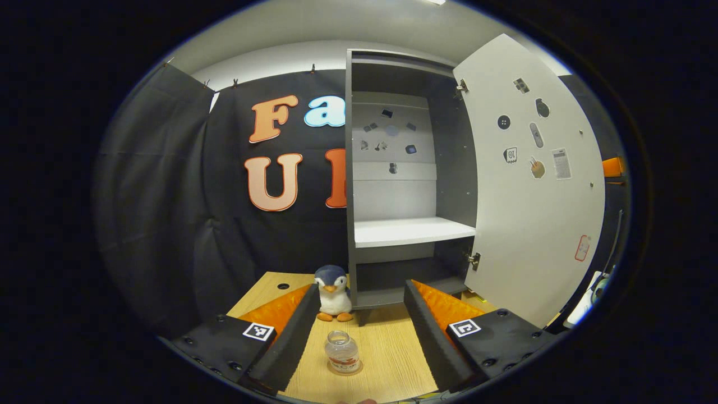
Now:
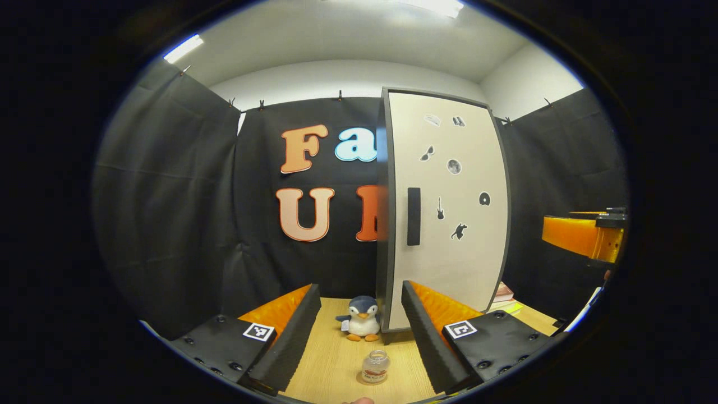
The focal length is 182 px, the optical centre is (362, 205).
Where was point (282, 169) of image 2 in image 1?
[251, 139]
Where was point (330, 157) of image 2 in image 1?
[299, 124]
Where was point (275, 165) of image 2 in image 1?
[244, 136]
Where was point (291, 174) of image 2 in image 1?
[260, 143]
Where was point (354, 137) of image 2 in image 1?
[325, 104]
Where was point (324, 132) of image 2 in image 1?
[294, 102]
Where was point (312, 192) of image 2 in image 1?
[279, 158]
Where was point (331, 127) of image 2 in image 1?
[301, 96]
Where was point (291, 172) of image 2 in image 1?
[259, 141]
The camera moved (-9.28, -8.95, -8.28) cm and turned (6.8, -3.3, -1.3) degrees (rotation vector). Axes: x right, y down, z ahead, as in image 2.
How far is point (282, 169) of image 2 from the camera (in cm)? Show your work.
Same point in image 1: (251, 139)
Lens distortion: too large to triangulate
Estimated depth ~ 95.4 cm
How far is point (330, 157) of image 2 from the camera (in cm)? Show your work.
Same point in image 1: (299, 124)
Lens distortion: too large to triangulate
Estimated depth ~ 95.8 cm
